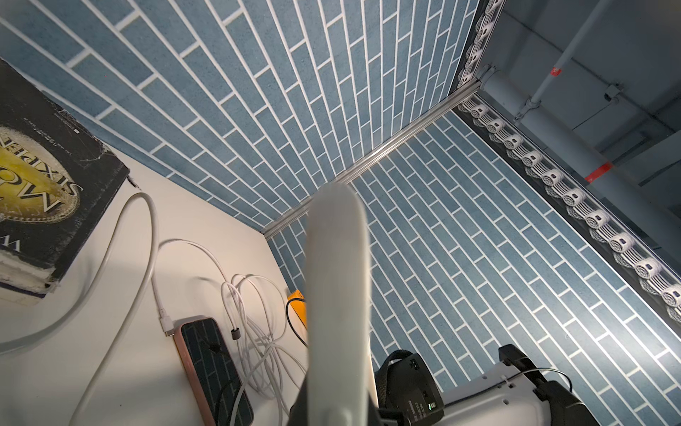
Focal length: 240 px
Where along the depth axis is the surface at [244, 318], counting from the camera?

The depth is 44.2 cm.

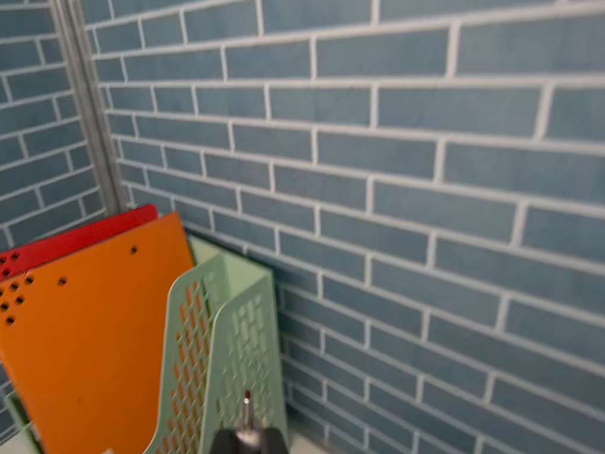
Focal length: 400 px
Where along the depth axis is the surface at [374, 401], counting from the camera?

The depth is 53.0 cm.

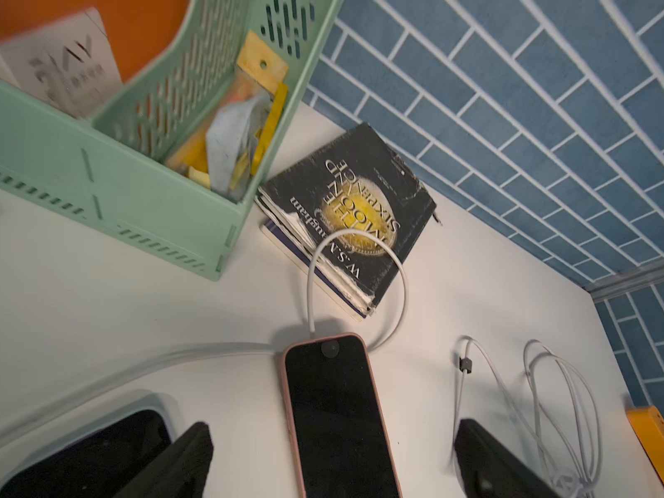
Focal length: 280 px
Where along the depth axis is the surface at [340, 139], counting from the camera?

The depth is 34.2 cm.

